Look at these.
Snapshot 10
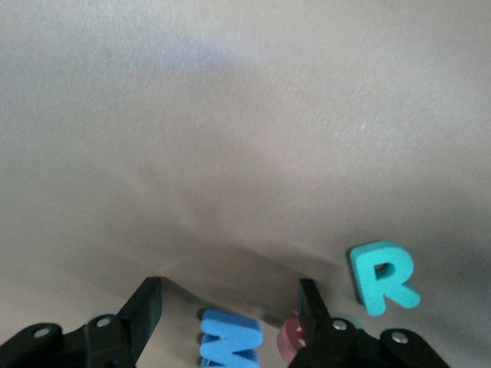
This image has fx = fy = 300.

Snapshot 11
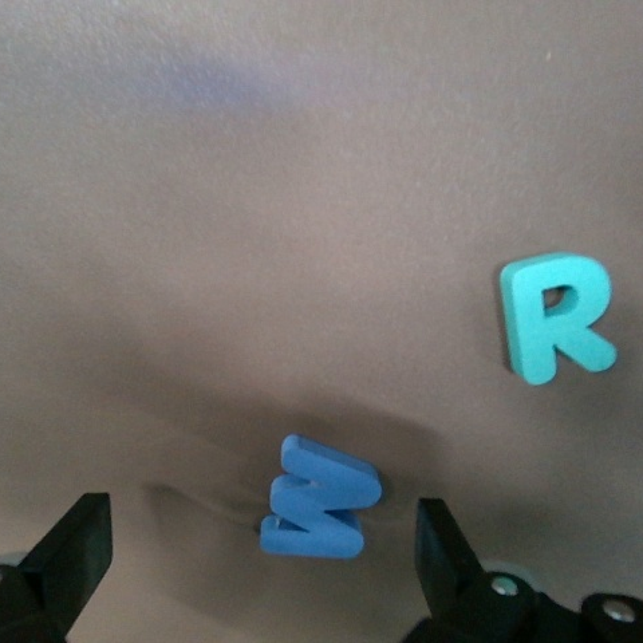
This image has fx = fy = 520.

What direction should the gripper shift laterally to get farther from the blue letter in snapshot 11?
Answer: left
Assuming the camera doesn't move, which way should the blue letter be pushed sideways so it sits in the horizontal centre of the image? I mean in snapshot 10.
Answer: left
